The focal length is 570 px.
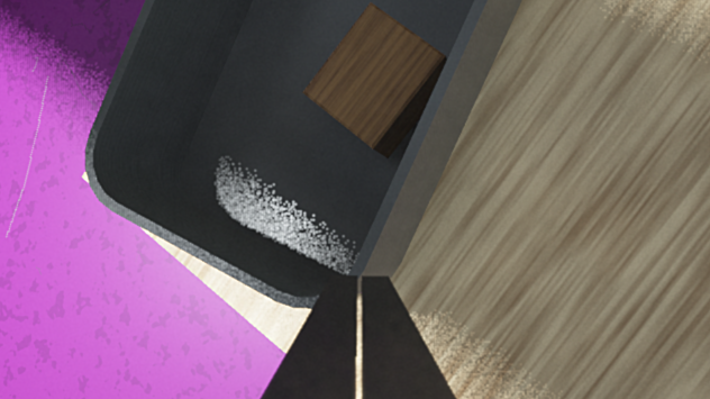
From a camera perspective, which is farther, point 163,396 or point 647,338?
point 163,396

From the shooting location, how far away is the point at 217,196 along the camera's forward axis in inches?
9.18

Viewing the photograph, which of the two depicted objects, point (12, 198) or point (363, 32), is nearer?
point (363, 32)

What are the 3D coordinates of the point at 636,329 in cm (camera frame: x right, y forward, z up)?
(9.4, 19.1, -4.4)

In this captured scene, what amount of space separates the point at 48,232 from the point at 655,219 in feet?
0.822

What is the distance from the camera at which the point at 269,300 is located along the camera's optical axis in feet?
0.745

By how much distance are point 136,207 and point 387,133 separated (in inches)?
3.45

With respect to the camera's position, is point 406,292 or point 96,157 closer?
point 96,157

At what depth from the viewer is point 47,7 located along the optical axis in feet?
0.881

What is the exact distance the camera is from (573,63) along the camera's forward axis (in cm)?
20.2

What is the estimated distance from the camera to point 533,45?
206 millimetres

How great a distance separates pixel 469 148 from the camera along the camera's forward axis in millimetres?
210

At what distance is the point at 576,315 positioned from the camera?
0.643ft

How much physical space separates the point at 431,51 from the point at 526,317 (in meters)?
0.098

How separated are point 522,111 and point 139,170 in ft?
0.468

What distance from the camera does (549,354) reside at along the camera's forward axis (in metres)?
0.198

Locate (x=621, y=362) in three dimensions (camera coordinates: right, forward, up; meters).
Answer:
(0.090, 0.191, -0.055)
